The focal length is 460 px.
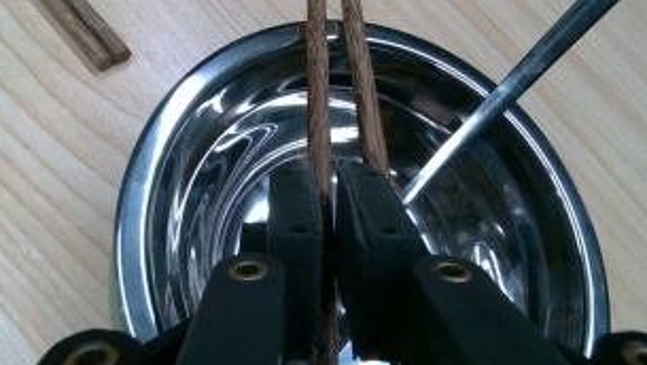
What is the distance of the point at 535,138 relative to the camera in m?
0.155

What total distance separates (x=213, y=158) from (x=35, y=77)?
0.083 meters

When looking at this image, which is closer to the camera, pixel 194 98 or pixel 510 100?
pixel 194 98

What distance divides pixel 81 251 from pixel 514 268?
140 millimetres

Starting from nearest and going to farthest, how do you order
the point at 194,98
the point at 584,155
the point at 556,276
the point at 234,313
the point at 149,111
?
1. the point at 234,313
2. the point at 194,98
3. the point at 556,276
4. the point at 149,111
5. the point at 584,155

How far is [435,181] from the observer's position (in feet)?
0.533

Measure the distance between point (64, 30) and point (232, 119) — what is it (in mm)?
89

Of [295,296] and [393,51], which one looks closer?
[295,296]

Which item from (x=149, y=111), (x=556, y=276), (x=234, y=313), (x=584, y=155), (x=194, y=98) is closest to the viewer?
(x=234, y=313)

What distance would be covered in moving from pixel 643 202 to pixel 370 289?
22.1cm

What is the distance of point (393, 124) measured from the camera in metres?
0.163

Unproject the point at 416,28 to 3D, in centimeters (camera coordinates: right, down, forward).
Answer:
(4.5, -7.5, 23.1)

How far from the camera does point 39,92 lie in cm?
15.5

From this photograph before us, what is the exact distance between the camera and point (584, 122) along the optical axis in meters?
0.247

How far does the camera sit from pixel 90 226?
146mm

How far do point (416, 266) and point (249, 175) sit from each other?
0.083 m

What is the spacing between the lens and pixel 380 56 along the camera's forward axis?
5.84 inches

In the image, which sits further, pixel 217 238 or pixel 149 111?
pixel 149 111

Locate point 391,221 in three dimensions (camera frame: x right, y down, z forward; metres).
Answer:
(0.011, 0.007, 0.081)

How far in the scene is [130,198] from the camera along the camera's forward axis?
103 millimetres

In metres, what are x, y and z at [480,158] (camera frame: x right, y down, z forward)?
(0.053, -0.008, 0.160)

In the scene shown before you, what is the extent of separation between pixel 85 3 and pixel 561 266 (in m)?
0.189

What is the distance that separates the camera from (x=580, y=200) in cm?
15.1
